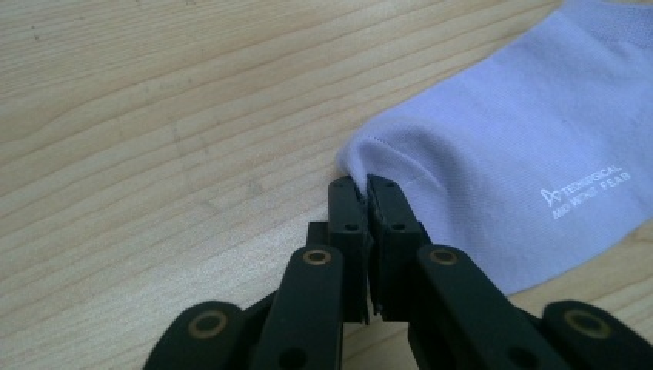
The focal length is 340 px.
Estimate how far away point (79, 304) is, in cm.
10.4
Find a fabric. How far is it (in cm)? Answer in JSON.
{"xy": [513, 150], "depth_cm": 10.5}
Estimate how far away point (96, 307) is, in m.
0.104
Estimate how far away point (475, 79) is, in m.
0.135
